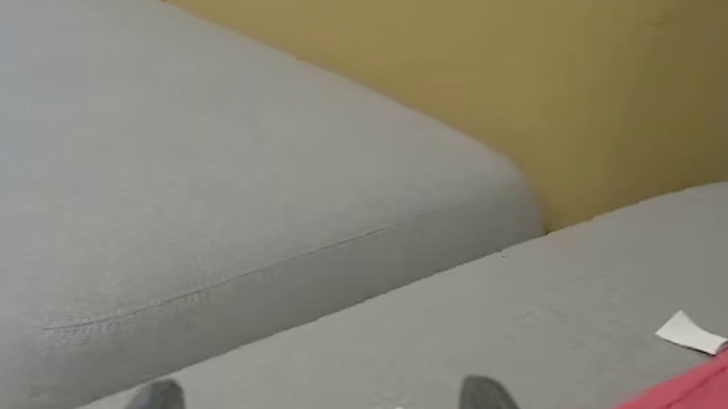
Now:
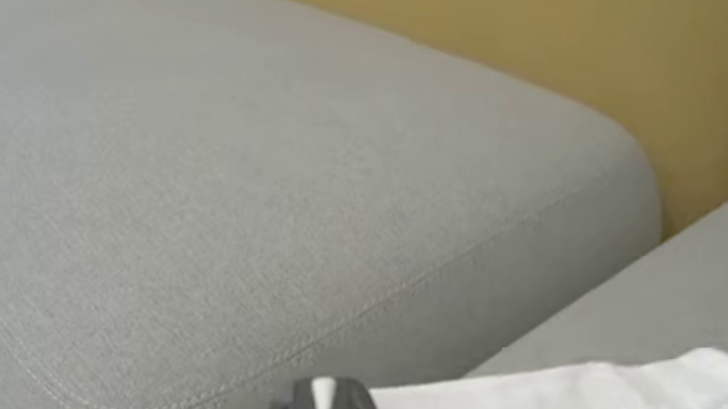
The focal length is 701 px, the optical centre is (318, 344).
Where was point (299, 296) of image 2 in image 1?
[195, 254]
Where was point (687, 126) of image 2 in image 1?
[568, 170]
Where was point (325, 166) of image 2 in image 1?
[244, 165]
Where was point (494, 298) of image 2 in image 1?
[365, 281]
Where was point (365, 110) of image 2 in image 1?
[292, 130]
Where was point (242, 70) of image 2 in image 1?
[203, 92]
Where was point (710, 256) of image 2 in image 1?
[523, 252]
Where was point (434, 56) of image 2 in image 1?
[369, 98]
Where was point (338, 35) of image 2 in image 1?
[295, 74]
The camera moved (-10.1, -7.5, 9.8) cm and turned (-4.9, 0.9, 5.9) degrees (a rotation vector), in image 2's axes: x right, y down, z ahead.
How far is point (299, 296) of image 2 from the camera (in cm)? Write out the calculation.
In image 1: (195, 254)
Lens distortion: small
Corrected for the turn = (195, 254) rotated by (4.9, -0.9, -5.9) degrees = (170, 206)
Disparity in x = 170 - 299 = -129 px
Pixels from centre = 170 - 318 = -148 px
Depth = (focal length × move right - pixels from centre × move ahead) / disparity = (701 × (-10.1) - (-148) × 9.8) / (-129) = (-7080.1 - (-1450.4)) / (-129) = -5629.7 / (-129) = 43.6 cm
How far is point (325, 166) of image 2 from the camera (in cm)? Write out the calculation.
In image 1: (244, 165)
Lens distortion: small
Corrected for the turn = (244, 165) rotated by (4.9, -0.9, -5.9) degrees = (209, 109)
Disparity in x = 209 - 325 = -116 px
Pixels from centre = 209 - 318 = -109 px
Depth = (focal length × move right - pixels from centre × move ahead) / disparity = (701 × (-10.1) - (-109) × 9.8) / (-116) = (-7080.1 - (-1068.2)) / (-116) = -6011.9 / (-116) = 51.8 cm
